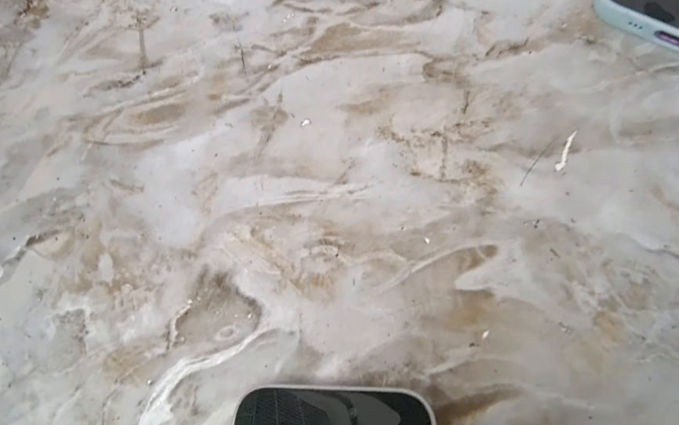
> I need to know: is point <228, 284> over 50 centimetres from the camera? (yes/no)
no
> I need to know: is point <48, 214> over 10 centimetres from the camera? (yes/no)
yes
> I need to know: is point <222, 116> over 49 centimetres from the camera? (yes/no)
no
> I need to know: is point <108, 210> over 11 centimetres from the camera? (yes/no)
yes
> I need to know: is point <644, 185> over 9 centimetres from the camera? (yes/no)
yes
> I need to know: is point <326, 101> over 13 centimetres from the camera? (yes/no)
yes
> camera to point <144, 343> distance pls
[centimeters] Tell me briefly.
The z-distance from the camera to point <144, 343> is 21 centimetres.
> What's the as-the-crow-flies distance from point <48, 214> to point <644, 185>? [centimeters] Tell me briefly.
As the crow flies, point <48, 214> to point <644, 185> is 25 centimetres.
